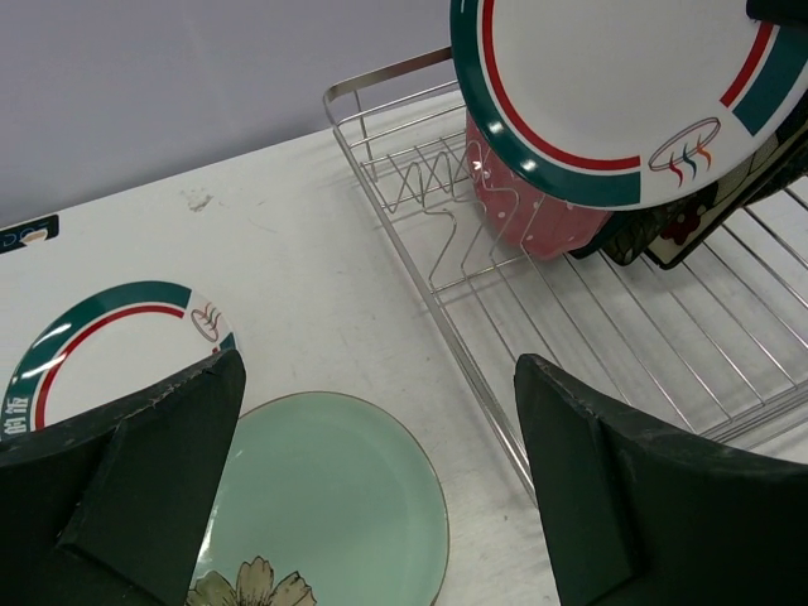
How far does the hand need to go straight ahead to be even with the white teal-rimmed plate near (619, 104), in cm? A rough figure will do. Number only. 19
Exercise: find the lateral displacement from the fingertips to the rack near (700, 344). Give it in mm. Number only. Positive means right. 263
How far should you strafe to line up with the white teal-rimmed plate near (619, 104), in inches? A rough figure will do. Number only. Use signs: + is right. 5
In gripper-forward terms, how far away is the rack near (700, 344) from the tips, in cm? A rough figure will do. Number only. 16
